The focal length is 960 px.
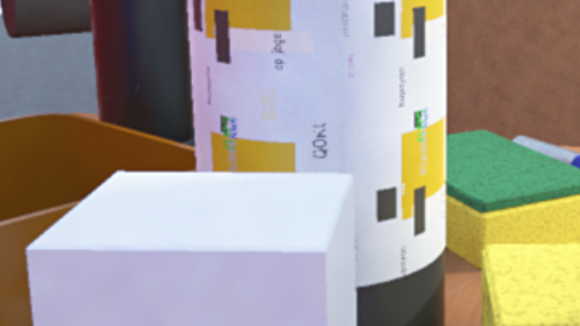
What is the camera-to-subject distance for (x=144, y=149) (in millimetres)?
423

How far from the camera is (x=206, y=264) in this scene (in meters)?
0.211

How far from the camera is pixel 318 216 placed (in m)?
0.225

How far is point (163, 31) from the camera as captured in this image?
499 millimetres

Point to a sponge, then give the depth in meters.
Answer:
[515, 197], 0.418 meters

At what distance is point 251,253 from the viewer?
0.684ft

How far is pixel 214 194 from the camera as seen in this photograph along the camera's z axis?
0.244 metres
